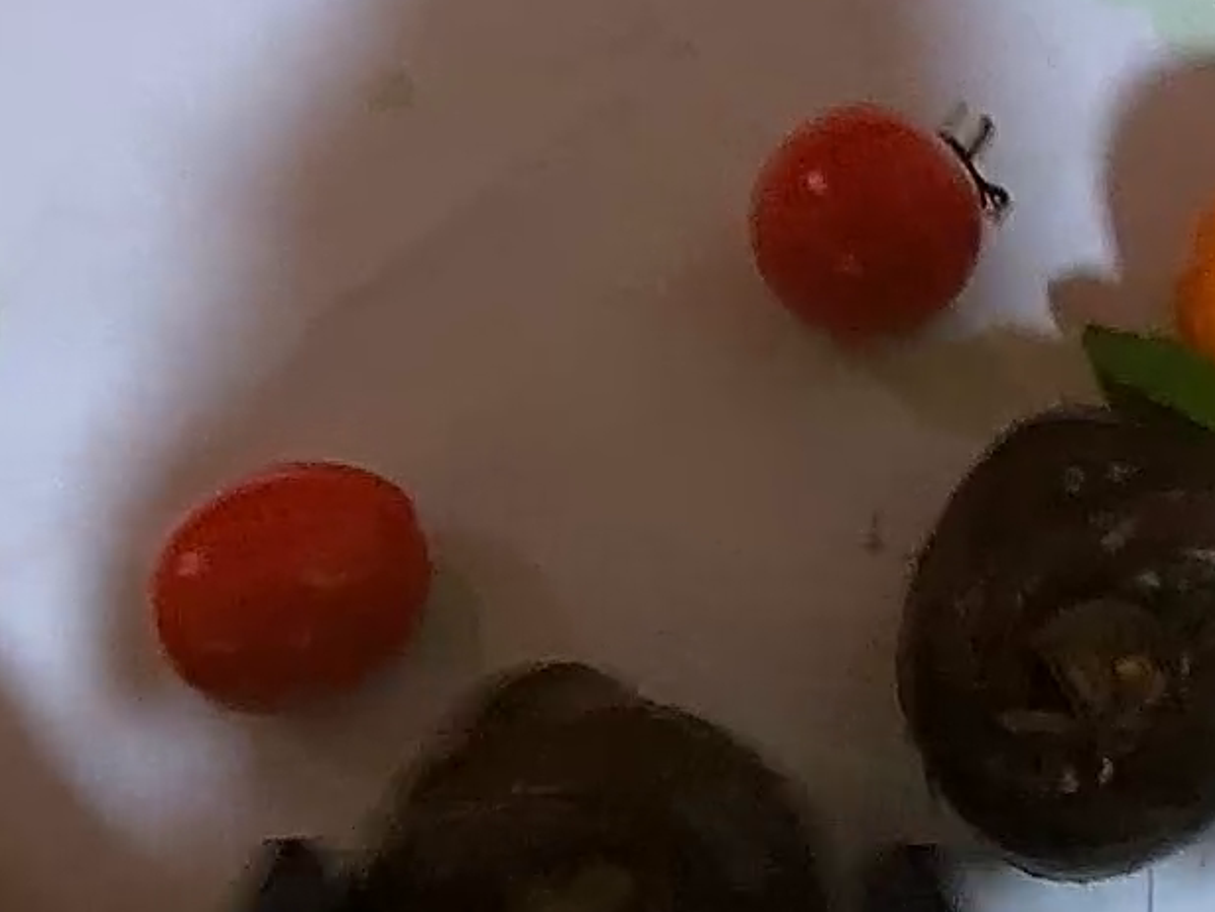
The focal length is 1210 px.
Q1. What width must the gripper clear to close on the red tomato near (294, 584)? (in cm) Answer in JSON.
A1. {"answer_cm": 3.1}

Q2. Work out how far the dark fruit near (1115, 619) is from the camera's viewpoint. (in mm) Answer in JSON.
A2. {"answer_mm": 101}

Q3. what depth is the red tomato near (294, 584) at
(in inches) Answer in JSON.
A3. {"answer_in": 4.8}

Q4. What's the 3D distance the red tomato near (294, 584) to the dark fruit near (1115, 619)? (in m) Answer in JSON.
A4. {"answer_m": 0.080}

